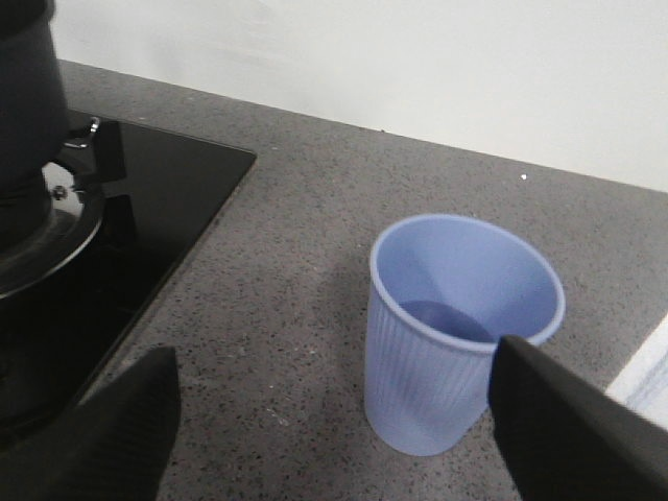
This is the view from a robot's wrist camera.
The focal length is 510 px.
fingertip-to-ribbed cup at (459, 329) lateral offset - 6.5 centimetres right
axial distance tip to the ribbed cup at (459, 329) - 13.4 centimetres
